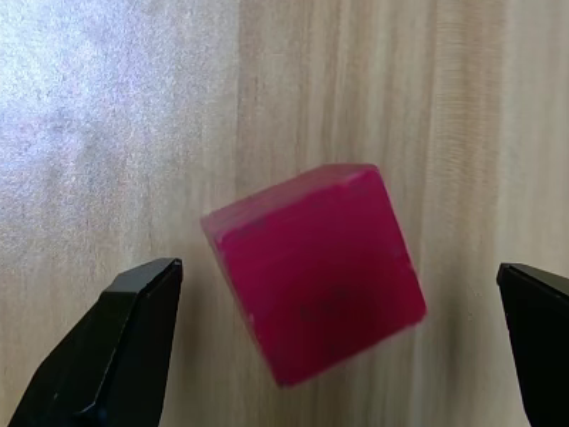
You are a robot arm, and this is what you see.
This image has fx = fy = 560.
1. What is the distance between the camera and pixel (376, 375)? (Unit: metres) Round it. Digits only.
0.16
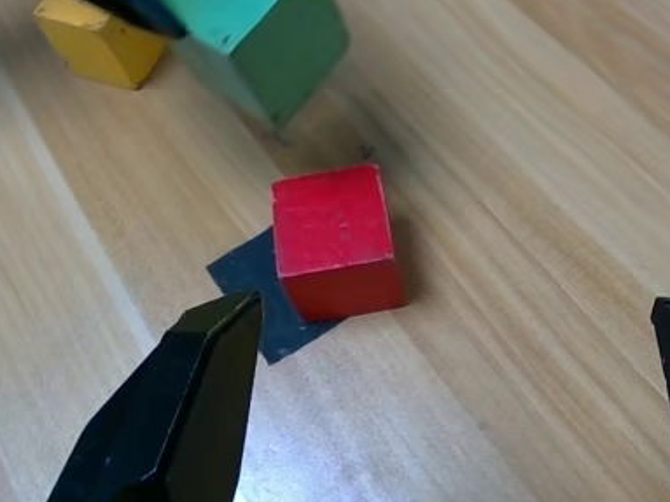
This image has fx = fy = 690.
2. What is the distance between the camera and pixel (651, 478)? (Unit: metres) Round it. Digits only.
0.21
